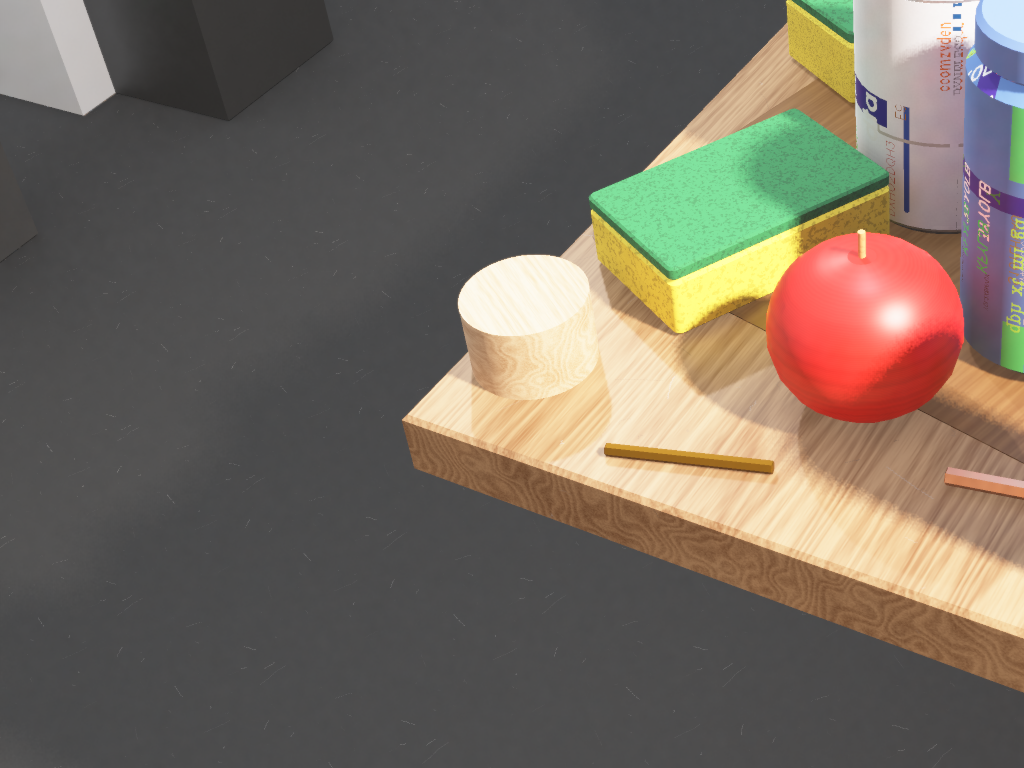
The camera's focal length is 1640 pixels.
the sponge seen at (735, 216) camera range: 64 centimetres
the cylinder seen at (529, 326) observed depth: 61 centimetres
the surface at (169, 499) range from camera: 159 centimetres
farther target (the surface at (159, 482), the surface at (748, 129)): The surface at (159, 482)
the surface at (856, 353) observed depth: 54 centimetres
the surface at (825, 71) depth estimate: 75 centimetres
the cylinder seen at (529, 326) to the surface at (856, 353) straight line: 12 centimetres
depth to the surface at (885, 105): 63 centimetres
